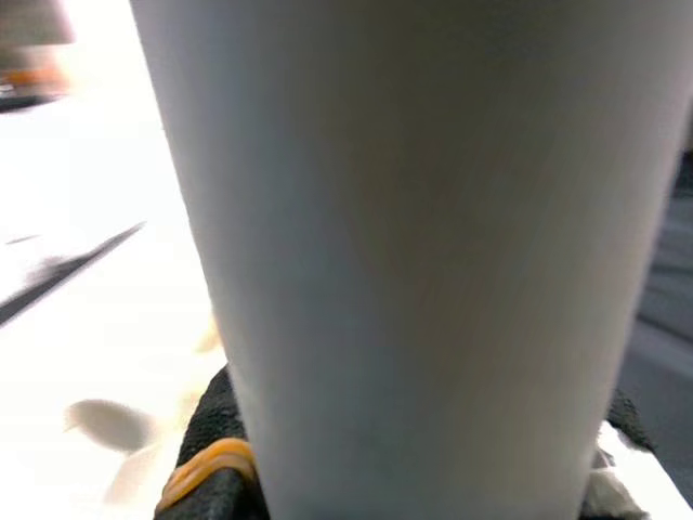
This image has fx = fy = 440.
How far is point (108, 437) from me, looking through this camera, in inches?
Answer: Maybe 9.4 in.
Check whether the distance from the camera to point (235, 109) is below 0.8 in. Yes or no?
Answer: no
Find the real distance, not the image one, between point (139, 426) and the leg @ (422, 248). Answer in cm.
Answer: They're about 25.6 cm apart.
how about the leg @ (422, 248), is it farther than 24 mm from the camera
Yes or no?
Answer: yes
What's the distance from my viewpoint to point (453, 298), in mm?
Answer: 46 mm.
